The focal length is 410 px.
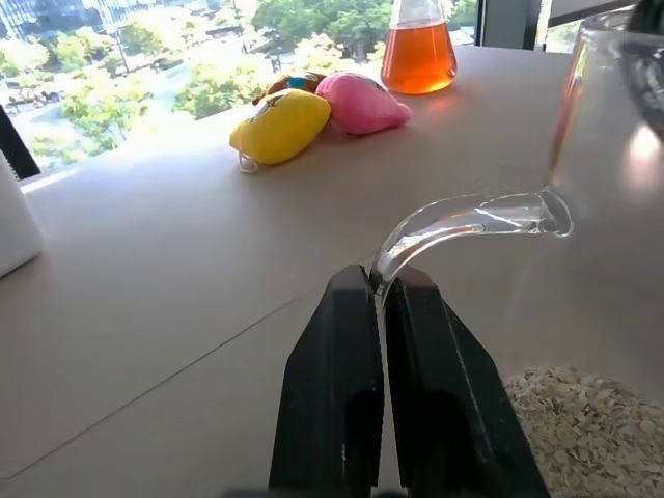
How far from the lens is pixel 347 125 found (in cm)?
43.3

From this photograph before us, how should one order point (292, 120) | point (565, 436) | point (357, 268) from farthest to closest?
point (292, 120), point (565, 436), point (357, 268)

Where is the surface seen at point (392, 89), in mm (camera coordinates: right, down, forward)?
(82, -221, 551)

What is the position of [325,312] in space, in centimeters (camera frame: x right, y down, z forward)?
(-0.1, 1.1, 7.7)

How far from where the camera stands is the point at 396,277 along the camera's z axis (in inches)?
3.41

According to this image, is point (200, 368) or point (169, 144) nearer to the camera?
point (200, 368)

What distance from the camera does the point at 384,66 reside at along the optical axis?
21.23 inches

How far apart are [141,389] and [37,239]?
7.69 inches

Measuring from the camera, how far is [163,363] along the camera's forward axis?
0.224 meters

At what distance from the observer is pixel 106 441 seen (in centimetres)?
19.0

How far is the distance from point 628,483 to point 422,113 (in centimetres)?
42.7

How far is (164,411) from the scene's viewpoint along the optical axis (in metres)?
0.200

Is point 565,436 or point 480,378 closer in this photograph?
point 480,378

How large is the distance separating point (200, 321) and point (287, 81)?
33.8cm

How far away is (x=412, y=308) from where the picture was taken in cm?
7.4

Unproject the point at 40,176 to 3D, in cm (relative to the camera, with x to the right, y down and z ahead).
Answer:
(-34.6, -9.1, 48.1)

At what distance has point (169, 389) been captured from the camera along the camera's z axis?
0.689ft

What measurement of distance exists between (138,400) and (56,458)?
40 millimetres

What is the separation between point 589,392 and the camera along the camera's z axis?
15.7 cm

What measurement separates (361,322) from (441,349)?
0.56 inches

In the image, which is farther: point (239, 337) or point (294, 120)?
point (294, 120)

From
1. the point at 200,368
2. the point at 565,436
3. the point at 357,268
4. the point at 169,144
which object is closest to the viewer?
the point at 357,268
